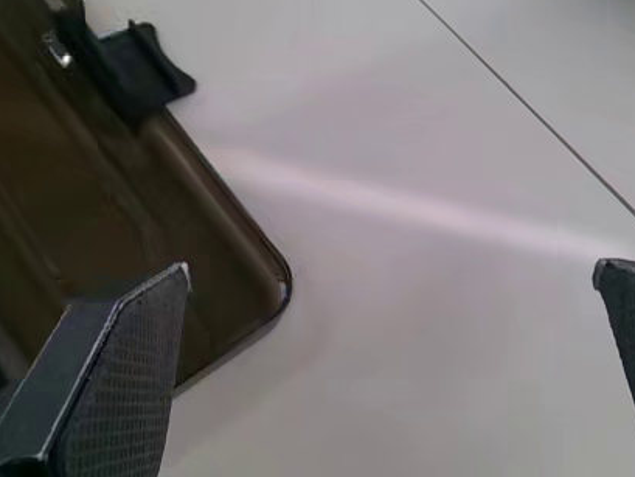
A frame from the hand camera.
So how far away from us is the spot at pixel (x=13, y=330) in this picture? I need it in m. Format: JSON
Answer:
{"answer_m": 0.163}
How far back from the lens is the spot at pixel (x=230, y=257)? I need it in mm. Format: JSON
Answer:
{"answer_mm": 189}
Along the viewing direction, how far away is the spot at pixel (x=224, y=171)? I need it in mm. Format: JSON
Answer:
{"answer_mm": 207}
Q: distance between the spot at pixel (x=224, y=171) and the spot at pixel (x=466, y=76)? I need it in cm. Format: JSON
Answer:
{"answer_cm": 11.6}
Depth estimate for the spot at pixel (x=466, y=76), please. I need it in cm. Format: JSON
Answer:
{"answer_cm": 25.8}
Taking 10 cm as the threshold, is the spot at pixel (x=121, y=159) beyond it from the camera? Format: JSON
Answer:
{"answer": true}
